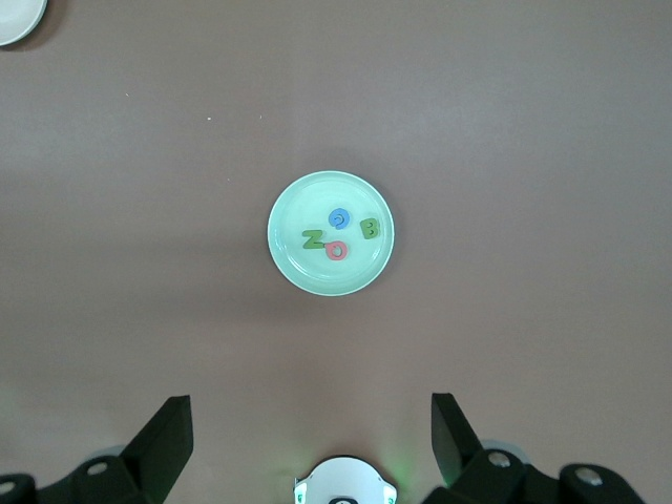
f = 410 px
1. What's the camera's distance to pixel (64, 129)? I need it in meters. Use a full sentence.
From the viewpoint of this photo, pixel (64, 129) is 0.648 meters away.
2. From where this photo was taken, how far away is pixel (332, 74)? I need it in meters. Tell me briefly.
The distance between the lens and pixel (332, 74) is 0.613 meters.
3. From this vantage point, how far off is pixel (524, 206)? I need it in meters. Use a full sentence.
In this image, the depth of pixel (524, 206) is roughly 0.638 meters.
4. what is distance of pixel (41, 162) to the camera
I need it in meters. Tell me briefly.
The range from the camera to pixel (41, 162) is 0.660 meters.
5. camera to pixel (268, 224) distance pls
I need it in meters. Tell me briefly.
Pixel (268, 224) lies at roughly 0.663 meters from the camera.
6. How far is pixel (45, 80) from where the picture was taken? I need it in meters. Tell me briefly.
The photo places pixel (45, 80) at a depth of 0.634 meters.
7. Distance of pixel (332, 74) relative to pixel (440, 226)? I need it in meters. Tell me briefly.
Pixel (440, 226) and pixel (332, 74) sit about 0.288 meters from each other.
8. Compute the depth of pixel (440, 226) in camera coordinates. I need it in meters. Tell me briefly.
The camera's distance to pixel (440, 226) comes out to 0.651 meters.
